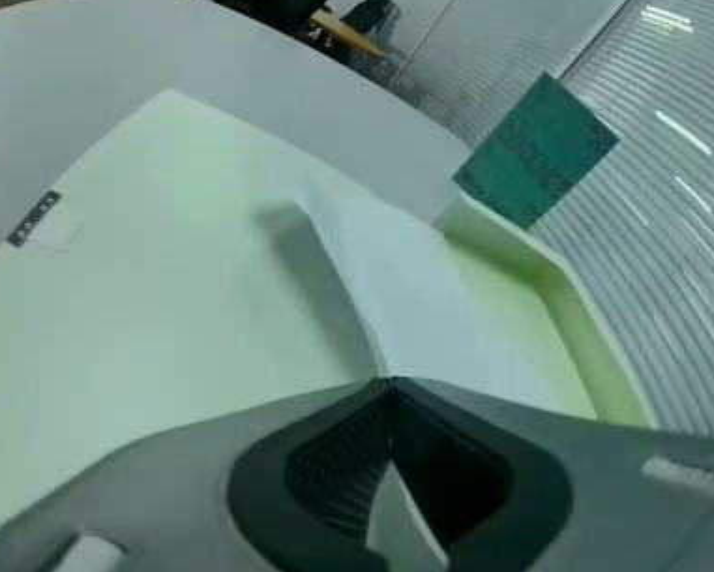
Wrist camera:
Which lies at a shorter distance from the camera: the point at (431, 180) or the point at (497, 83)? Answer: the point at (431, 180)
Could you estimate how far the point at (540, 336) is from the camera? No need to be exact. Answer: 0.29 m
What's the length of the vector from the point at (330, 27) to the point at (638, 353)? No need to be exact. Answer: 1.95 m
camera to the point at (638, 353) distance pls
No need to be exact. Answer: 0.35 m
